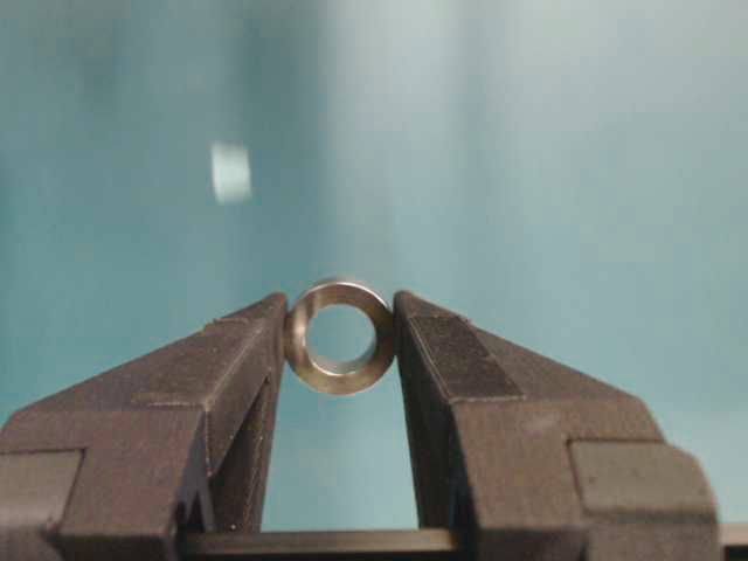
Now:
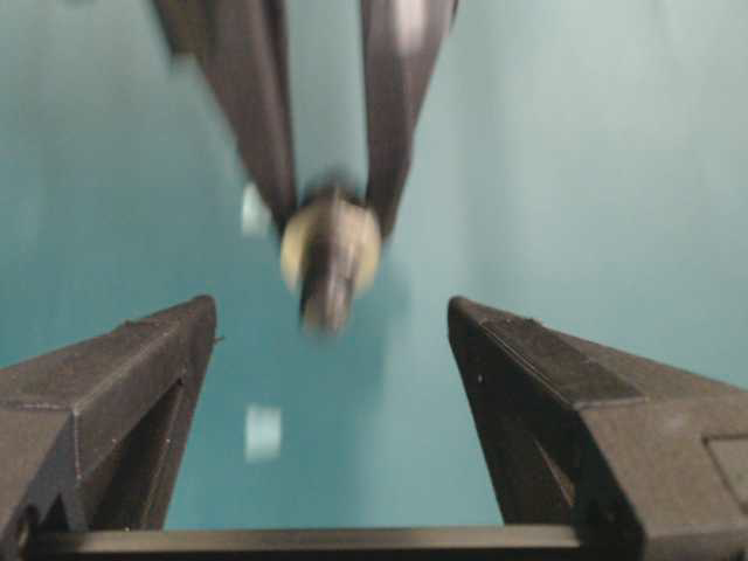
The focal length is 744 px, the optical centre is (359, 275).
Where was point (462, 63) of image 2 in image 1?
out of view
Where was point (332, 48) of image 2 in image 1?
out of view
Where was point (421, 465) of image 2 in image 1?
[408, 241]
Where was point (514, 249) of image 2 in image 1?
[507, 23]
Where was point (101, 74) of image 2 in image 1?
out of view
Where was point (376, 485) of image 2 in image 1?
[363, 261]
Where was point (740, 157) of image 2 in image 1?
out of view
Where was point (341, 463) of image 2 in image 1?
[327, 239]
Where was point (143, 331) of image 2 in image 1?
on the gripper
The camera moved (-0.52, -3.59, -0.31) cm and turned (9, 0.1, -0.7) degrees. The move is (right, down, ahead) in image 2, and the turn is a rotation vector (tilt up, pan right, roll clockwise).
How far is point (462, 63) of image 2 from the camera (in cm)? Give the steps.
In image 1: out of view, so can't triangulate
Depth by eye ≈ 29.7 cm
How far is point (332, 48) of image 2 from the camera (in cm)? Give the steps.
In image 1: out of view, so can't triangulate
Depth by eye ≈ 29.6 cm
